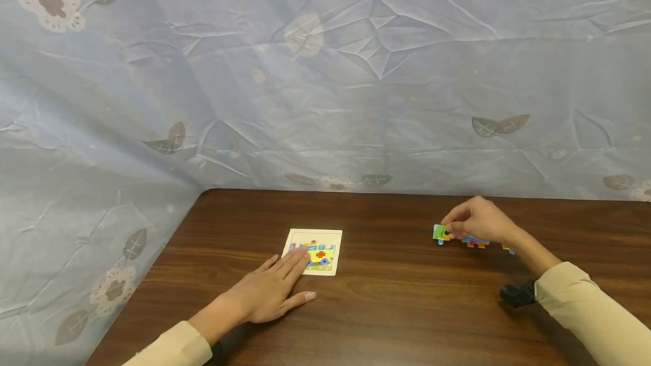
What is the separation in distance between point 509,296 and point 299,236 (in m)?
0.387

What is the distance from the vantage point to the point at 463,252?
2.068 ft

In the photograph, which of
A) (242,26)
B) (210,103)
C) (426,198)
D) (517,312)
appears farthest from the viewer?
(426,198)

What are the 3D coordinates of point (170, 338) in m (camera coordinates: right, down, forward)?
(-0.192, 0.213, 0.447)

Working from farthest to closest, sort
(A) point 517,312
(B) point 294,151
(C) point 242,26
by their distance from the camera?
(B) point 294,151, (A) point 517,312, (C) point 242,26

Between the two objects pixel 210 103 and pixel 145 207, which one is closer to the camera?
pixel 210 103

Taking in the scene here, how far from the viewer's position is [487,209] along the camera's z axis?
0.558m

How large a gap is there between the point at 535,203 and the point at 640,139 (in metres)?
0.232

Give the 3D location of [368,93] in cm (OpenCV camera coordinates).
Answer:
(7.0, -16.1, 53.3)

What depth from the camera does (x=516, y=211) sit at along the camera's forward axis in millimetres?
715

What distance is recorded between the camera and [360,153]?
25.78 inches

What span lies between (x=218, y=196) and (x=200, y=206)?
0.053 m

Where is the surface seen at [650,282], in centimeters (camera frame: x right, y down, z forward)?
(53.2, 18.1, 54.4)

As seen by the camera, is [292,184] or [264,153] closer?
[264,153]

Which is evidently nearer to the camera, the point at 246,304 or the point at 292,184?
the point at 246,304

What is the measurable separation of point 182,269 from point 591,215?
2.706 feet

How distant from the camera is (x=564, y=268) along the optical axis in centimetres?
44.3

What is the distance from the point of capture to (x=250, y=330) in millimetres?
568

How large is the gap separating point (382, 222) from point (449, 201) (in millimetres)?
163

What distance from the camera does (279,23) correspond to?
0.470m

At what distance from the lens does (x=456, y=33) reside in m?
0.433

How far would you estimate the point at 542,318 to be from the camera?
0.529m

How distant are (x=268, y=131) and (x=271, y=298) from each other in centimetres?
32.4
